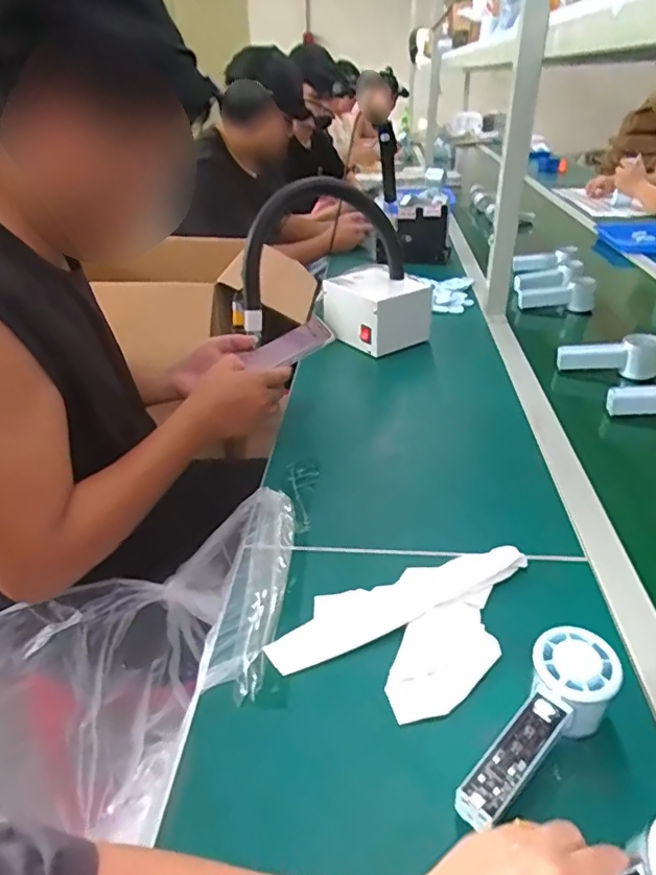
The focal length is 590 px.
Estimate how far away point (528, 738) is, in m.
0.391
